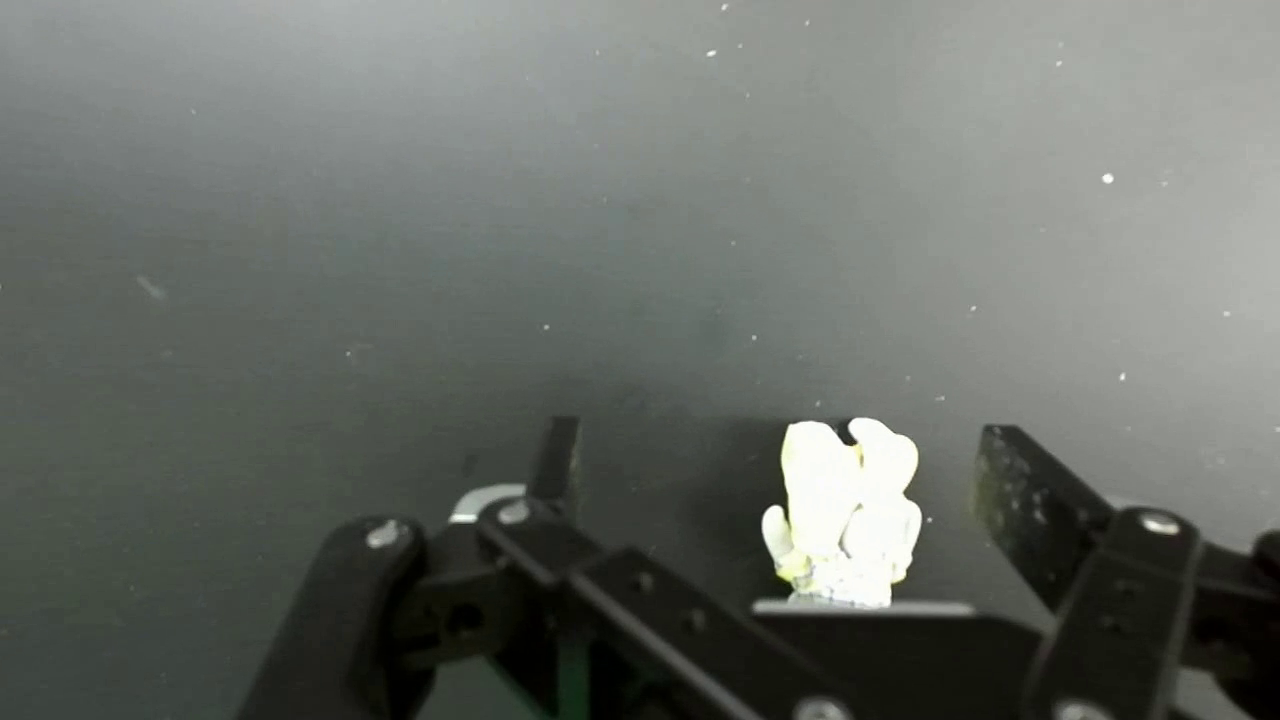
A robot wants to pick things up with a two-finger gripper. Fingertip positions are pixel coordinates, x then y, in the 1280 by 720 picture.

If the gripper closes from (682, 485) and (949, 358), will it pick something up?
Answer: No

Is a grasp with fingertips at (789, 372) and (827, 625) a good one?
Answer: Yes

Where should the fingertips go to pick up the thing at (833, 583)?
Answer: [[707, 552], [984, 458]]

